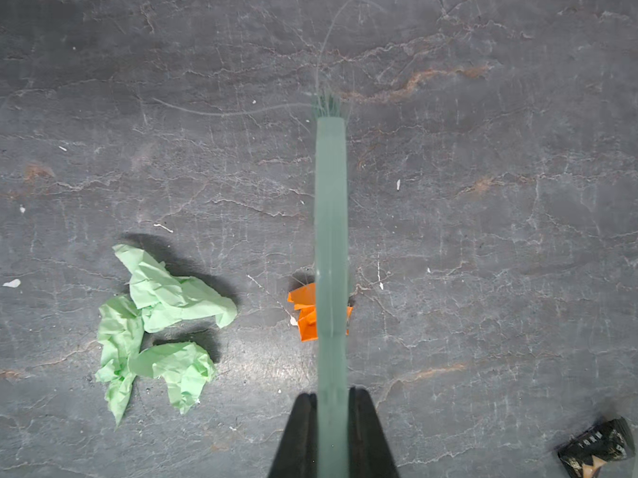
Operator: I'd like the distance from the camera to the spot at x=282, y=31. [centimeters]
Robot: 26.4
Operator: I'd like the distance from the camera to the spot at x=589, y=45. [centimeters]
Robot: 30.2
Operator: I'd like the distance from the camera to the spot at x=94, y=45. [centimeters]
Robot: 24.7
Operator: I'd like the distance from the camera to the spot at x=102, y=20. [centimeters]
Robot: 24.6
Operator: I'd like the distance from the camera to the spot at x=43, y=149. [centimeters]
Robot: 25.0
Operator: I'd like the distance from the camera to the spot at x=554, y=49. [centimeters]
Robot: 29.8
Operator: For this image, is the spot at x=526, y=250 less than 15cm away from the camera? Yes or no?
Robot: No.
